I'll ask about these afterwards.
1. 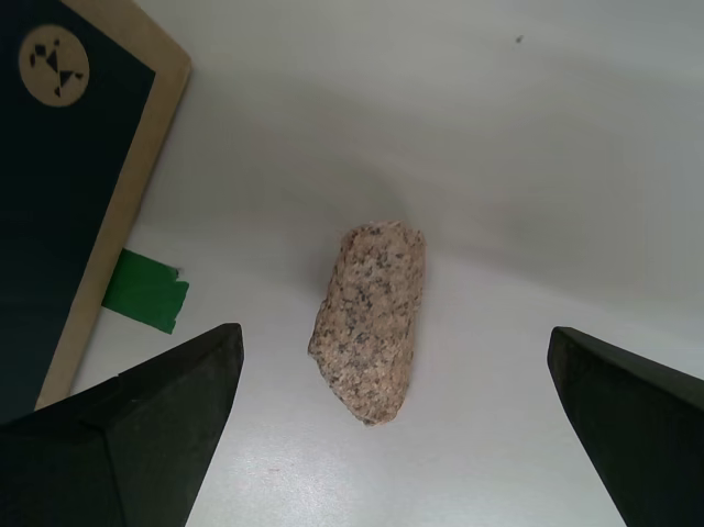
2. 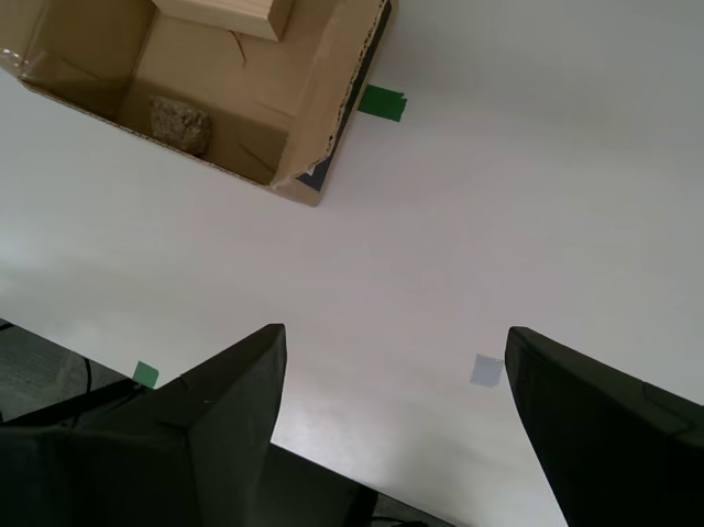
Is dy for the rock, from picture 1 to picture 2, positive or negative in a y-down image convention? negative
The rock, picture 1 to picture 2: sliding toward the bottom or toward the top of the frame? toward the top
